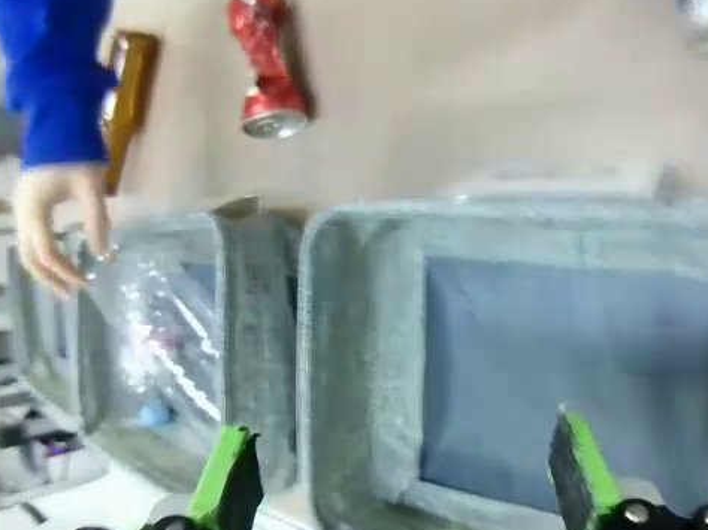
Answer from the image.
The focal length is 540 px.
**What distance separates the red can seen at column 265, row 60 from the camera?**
15.7 inches

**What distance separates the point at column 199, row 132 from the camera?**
20.5 inches

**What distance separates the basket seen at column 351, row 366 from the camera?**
14.2 inches

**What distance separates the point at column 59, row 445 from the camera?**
87.9 inches

